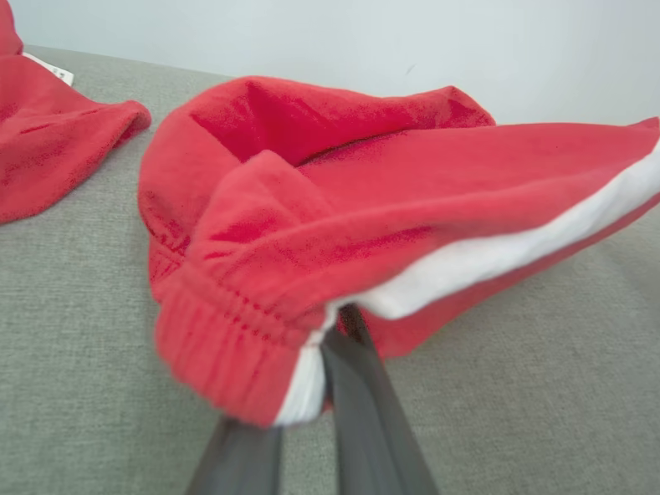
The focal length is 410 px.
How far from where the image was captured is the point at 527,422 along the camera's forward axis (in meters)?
0.169

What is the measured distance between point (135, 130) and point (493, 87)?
57.5 cm

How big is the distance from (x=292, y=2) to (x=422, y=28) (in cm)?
17.9

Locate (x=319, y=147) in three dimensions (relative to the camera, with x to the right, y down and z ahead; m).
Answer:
(-0.006, -0.050, 0.205)

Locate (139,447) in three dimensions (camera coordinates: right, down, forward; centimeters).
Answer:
(-5.8, 6.1, 12.0)

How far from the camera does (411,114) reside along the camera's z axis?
0.248 m

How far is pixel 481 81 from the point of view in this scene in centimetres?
62.5

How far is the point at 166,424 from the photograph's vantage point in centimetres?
12.7

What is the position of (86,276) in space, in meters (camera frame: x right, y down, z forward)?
(-0.094, 0.011, 0.152)

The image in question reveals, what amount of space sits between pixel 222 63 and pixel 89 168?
14.86 inches

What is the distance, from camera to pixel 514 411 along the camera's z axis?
17.0 cm

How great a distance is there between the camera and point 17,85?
0.639 ft

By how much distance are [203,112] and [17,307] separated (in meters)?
0.096

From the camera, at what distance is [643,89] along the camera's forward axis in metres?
0.714

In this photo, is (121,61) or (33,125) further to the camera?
(121,61)

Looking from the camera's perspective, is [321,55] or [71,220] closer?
[71,220]

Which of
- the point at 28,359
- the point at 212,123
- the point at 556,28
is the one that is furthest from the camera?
the point at 556,28

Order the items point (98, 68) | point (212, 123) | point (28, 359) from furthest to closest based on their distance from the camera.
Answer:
point (98, 68), point (212, 123), point (28, 359)

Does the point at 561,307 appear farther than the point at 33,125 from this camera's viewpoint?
Yes

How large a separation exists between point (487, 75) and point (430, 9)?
0.143m

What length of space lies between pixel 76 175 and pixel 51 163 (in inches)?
0.44

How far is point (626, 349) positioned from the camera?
0.713 ft

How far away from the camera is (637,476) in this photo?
17.0 centimetres
